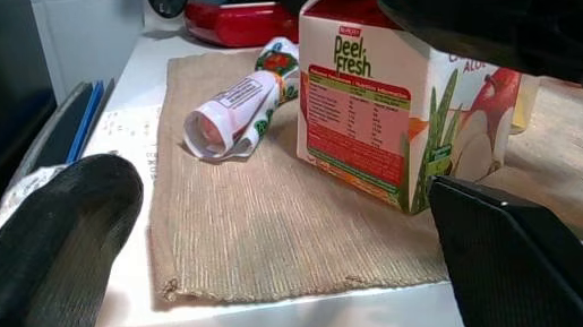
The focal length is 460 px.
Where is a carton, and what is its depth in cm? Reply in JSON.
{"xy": [396, 111], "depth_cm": 16.5}
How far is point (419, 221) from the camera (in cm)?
17.3
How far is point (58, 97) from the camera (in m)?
0.655
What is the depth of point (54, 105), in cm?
59.3
